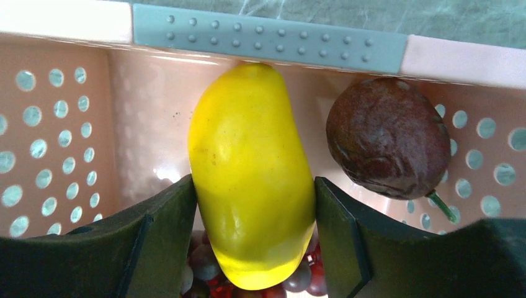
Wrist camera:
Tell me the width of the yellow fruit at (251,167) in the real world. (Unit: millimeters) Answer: 57
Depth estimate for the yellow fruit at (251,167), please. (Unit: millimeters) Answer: 118
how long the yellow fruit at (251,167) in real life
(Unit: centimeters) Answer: 10.8
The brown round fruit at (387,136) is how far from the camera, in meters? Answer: 0.118
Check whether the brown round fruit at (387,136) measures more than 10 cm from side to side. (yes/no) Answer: No.
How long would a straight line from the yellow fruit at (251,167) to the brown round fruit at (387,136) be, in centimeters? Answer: 6.2
